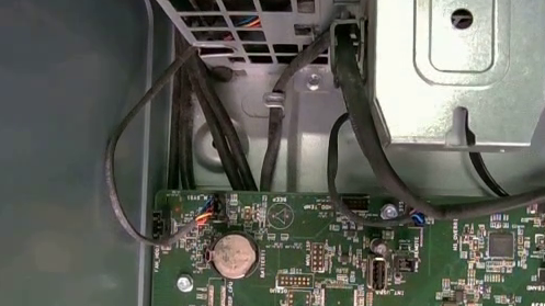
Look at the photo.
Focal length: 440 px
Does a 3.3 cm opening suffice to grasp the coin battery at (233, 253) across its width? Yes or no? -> Yes.
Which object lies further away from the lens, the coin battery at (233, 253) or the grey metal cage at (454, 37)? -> The coin battery.
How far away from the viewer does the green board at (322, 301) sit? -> 20.1 cm.
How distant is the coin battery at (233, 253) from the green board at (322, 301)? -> 4.7 cm.
